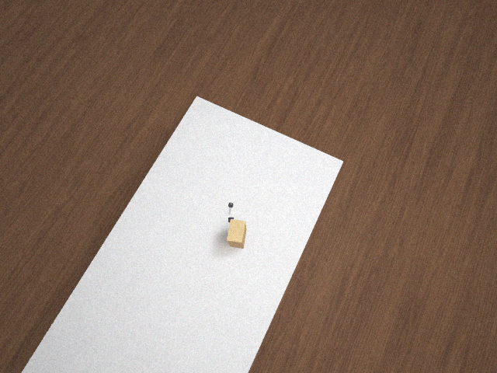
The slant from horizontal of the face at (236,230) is 0 deg.
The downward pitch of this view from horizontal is 73 deg.
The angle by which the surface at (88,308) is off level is 0 deg.
